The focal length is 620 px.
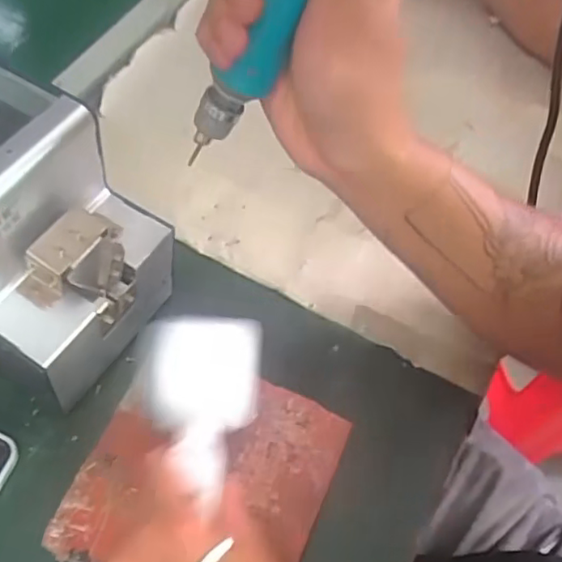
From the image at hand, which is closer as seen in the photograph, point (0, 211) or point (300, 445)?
point (0, 211)

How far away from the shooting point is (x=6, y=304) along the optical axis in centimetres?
34.0

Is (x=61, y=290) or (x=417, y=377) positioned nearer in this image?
(x=61, y=290)

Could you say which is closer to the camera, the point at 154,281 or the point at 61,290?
the point at 61,290

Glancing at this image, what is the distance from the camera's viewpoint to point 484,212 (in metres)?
0.365

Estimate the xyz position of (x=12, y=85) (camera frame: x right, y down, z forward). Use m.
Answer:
(-0.162, -0.118, 0.360)

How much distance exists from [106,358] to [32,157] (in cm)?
14.2

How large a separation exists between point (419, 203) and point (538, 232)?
0.258 feet

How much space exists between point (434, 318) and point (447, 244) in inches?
4.51

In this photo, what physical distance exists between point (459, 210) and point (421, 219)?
20mm

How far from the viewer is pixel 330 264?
491 mm

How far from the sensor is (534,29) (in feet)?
2.140

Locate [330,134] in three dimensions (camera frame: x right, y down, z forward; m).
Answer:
(0.022, -0.071, 0.316)

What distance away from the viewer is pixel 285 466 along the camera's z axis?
0.352 metres

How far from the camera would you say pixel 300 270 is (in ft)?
1.590

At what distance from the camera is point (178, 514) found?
0.836 feet

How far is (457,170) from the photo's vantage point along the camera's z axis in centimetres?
36.5

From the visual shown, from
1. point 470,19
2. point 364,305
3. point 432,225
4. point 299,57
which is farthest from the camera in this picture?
point 470,19

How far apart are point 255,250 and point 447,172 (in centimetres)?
17.7

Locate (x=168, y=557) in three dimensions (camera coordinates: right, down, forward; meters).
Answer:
(-0.046, 0.115, 0.245)

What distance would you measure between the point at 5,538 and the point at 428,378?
11.67 inches

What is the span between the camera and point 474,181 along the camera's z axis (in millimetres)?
372

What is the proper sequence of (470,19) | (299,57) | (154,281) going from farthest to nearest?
(470,19) → (154,281) → (299,57)
